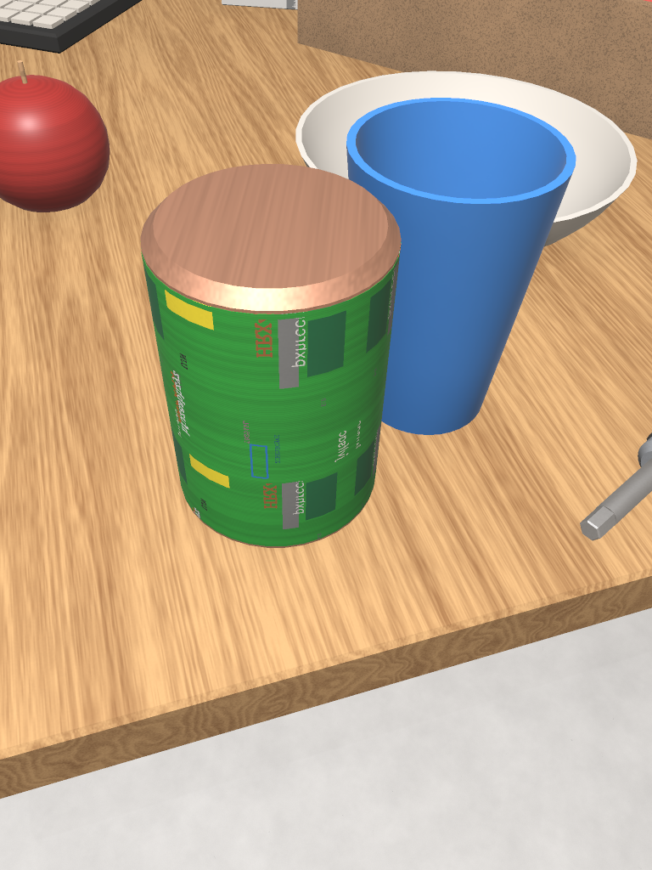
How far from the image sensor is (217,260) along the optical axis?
0.667ft

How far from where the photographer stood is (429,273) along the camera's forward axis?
250mm

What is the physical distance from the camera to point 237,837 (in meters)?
0.922

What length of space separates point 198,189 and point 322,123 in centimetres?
22.3

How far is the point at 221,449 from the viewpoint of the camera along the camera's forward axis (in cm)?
23.7

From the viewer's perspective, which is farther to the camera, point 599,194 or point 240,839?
point 240,839

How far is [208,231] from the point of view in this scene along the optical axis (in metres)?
0.213

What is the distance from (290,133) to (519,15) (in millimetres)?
169

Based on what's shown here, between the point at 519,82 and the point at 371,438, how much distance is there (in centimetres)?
29.9

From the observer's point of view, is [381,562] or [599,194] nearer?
[381,562]

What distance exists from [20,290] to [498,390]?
9.14 inches

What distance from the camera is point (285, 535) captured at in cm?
26.4

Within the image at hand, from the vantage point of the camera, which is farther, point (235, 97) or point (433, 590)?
point (235, 97)

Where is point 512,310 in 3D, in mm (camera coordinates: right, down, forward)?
(66, -44, 274)

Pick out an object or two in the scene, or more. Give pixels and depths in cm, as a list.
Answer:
- can (273, 345): 20.3 cm

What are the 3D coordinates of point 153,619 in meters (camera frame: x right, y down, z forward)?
(-0.057, 0.060, 0.253)

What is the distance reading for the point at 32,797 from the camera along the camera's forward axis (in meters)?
0.948

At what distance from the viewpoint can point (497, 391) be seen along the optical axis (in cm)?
33.4
